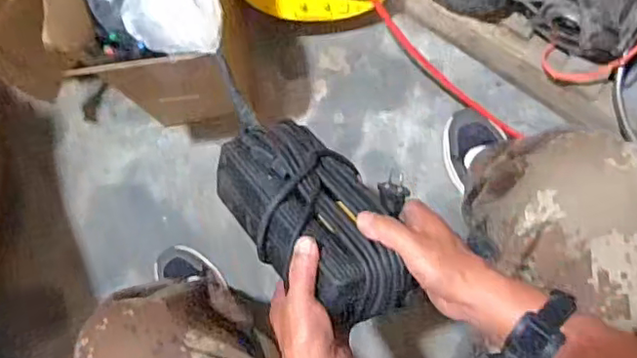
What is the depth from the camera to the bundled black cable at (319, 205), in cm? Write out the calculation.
Edges: (229, 141), (410, 293)
Physical size parallel to the image plane: about 23.1 cm
Size in the image = sqrt((410 - 229)^2 + (293 - 141)^2) = 236 px
Focal length: about 600 px
Depth = focal length * physical size / size in the image = 600 * 23.1 / 236 = 58.7 cm
